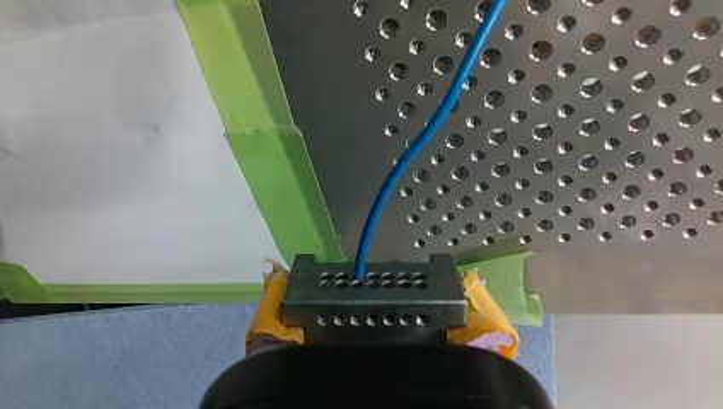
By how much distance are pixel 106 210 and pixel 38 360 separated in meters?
0.209

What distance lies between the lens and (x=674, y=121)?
227mm

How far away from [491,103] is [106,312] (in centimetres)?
36.0

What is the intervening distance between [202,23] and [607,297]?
0.272 metres

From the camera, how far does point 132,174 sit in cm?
32.1

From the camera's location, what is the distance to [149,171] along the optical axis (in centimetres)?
31.6

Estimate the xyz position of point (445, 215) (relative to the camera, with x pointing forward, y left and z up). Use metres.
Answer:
(0.295, -0.047, 0.002)

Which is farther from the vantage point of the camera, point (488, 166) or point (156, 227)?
point (156, 227)

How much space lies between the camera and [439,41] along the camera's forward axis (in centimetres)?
22.2

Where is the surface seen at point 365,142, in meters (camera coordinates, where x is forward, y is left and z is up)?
(0.266, -0.001, 0.040)

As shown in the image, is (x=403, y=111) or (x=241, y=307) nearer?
(x=403, y=111)

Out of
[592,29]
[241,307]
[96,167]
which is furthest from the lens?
[241,307]

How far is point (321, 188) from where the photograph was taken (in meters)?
0.295

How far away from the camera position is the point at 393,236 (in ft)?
1.018

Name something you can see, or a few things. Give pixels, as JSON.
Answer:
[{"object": "thin blue cable", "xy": [427, 138]}]

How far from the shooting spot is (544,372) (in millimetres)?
420

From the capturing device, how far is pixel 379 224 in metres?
0.305

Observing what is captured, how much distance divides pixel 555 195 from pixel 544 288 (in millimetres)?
76
